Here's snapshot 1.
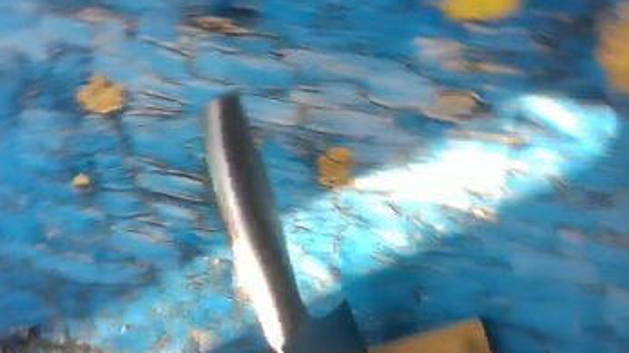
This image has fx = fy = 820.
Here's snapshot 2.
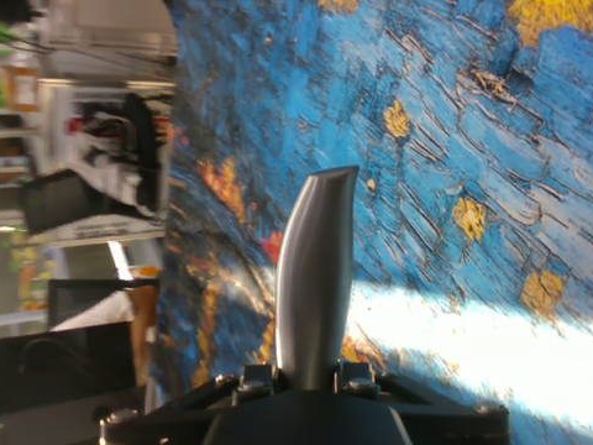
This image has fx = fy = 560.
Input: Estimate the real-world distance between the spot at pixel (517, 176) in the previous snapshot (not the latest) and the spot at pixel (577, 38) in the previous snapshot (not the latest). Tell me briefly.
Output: 7.9 cm or so.
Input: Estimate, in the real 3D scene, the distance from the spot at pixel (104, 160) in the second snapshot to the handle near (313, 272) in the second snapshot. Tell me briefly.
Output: roughly 271.3 cm
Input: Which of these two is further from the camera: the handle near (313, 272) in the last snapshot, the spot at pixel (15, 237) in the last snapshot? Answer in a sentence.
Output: The spot at pixel (15, 237) in the last snapshot is farther.
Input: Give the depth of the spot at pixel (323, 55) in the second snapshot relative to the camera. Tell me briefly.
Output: Roughly 39.8 cm from the viewpoint.
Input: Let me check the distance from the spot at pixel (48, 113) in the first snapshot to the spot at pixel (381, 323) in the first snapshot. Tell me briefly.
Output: About 21.6 cm.
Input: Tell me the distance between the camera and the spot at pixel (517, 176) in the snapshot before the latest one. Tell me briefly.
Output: Roughly 43.9 cm from the viewpoint.
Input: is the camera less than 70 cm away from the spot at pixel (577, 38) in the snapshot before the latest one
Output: Yep.
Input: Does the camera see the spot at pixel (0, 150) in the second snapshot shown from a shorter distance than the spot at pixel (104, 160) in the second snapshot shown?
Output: Nope.
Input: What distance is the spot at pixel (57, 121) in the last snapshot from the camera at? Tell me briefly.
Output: Roughly 282.3 cm from the viewpoint.
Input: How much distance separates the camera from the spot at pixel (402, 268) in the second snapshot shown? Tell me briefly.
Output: Depth: 34.0 cm.
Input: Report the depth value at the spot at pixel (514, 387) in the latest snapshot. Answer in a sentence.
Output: It's roughly 27.2 cm from the lens.
